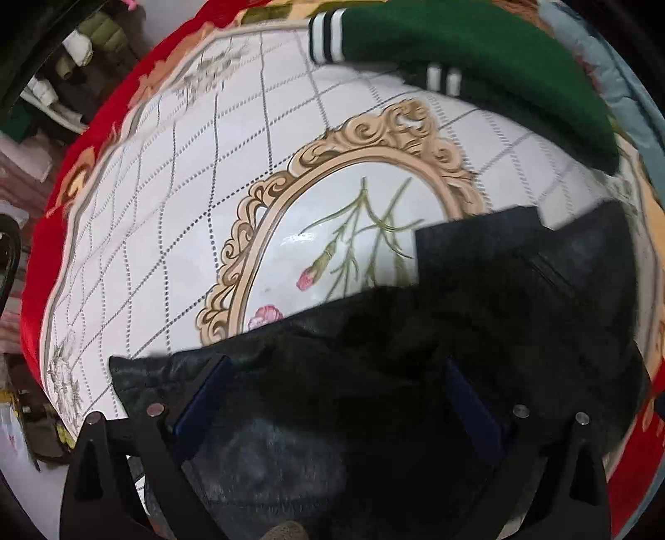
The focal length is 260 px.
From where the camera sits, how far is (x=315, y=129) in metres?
0.187

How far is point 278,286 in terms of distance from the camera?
0.177m

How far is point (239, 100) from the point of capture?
0.649ft

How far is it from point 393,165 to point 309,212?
75mm

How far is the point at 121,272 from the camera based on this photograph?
0.690 ft

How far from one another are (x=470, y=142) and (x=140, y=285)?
1.081 feet

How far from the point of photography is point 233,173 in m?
0.195

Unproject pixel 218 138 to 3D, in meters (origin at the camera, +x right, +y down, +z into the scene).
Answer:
(-0.108, -0.137, 0.200)

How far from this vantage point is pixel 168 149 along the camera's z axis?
0.209 m

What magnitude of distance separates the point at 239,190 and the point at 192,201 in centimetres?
5.3

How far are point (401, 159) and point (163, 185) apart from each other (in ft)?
0.755

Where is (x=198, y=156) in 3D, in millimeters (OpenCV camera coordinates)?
(-129, -121, 203)

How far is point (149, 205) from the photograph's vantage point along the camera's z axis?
211mm

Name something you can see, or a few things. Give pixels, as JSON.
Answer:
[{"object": "black leather-look garment", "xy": [478, 332]}]

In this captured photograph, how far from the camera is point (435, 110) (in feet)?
0.559
